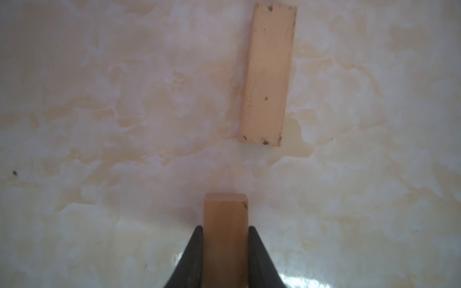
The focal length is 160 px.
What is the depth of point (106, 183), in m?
0.11
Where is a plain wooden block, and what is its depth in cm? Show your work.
Pixel: (274, 17)
Endpoints: (246, 71), (289, 76)
Size in the image = √((289 - 246)² + (76 - 71)²) = 43 px
Physical size ≈ 2.5 cm
Distance = focal length × physical size / size in the image = 160 × 2.5 / 43 = 9.3 cm
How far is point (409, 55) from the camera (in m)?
0.10
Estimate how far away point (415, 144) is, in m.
0.11
